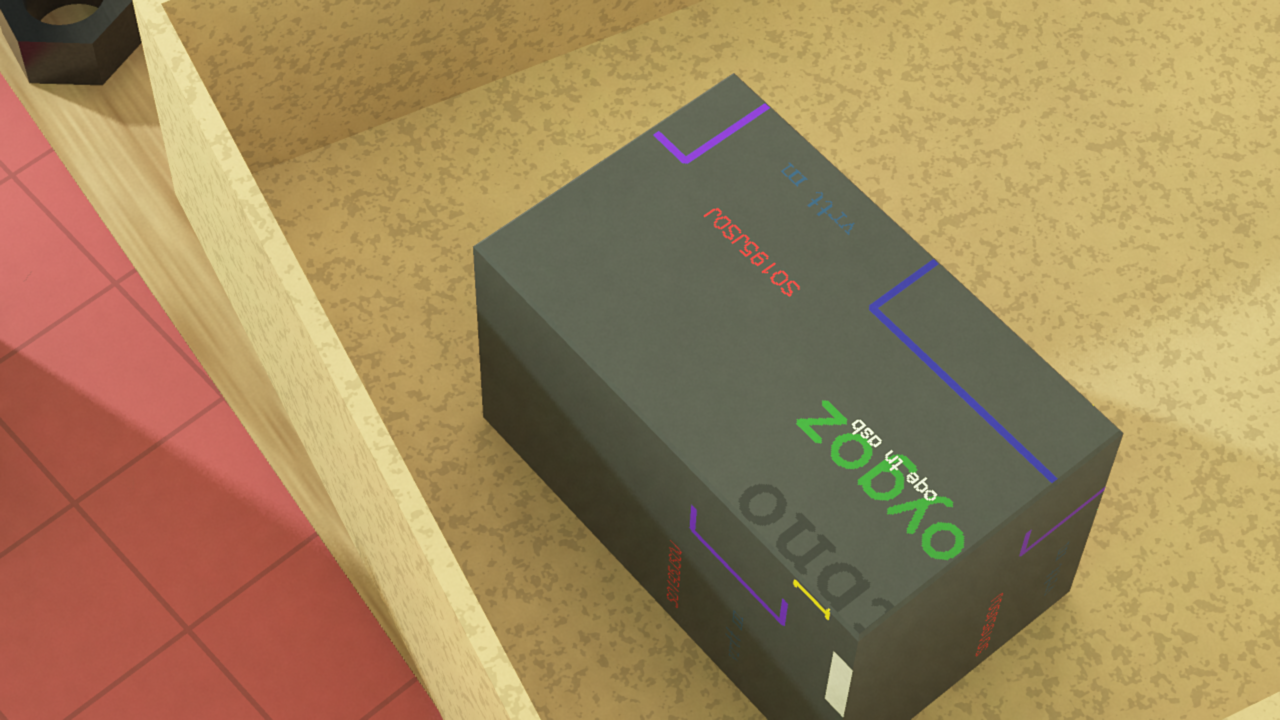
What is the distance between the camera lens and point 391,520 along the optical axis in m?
0.536

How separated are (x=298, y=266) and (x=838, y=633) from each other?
5.36 inches

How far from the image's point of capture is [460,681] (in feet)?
1.752

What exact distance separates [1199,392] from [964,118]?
0.094 meters

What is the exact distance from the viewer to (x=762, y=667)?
558 mm

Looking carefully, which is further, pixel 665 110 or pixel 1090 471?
pixel 665 110

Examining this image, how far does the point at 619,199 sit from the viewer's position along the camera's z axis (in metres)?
0.561

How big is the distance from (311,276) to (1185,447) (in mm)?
210

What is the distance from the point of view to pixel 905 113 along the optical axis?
26.15 inches

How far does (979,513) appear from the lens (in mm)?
522

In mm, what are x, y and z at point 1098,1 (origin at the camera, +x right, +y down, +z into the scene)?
(119, -93, 685)

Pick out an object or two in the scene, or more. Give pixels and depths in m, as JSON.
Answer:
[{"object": "box", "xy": [786, 415], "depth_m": 0.533}]

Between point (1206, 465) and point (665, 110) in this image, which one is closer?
point (1206, 465)

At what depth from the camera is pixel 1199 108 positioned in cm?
66.7

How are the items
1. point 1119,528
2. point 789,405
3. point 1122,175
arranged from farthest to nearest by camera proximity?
point 1122,175 > point 1119,528 > point 789,405

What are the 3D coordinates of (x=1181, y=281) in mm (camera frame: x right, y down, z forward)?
(131, -19, 639)

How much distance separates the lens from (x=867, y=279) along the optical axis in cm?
55.1

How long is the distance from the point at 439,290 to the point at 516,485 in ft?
0.187
